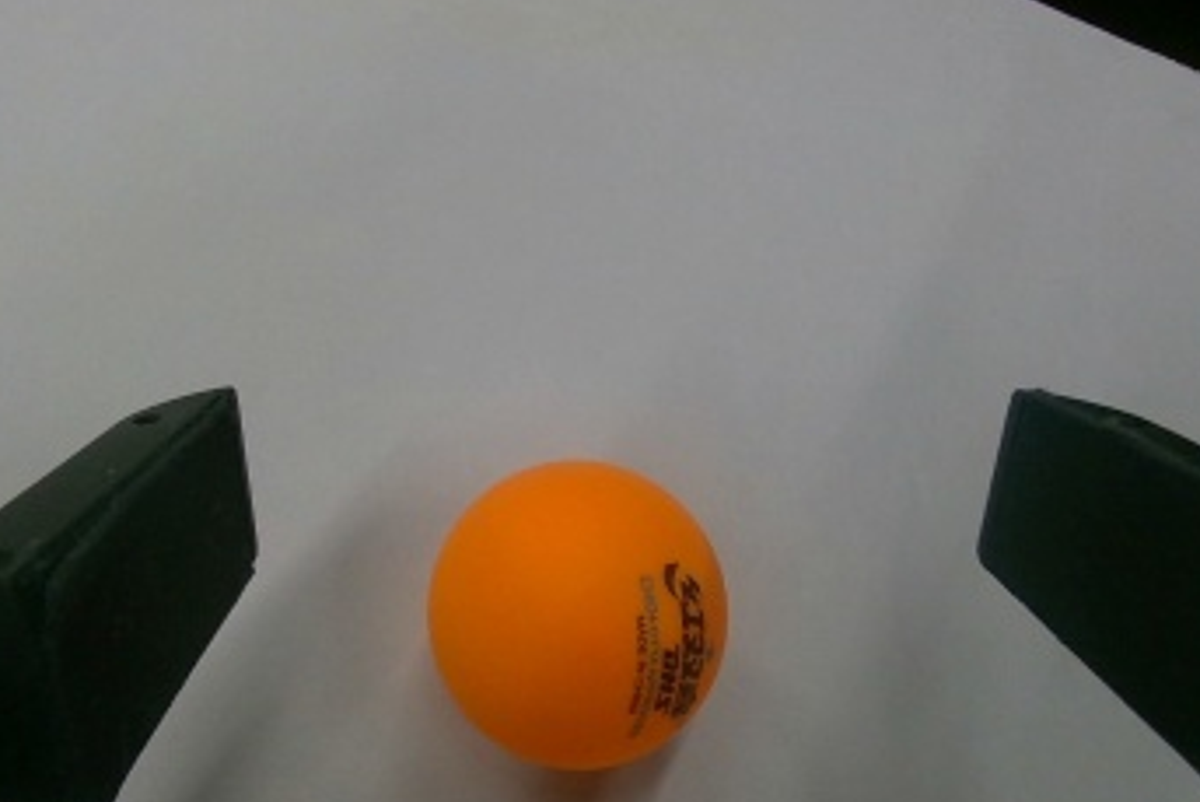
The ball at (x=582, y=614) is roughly 0.037 metres across.
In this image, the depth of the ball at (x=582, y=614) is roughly 0.086 metres.
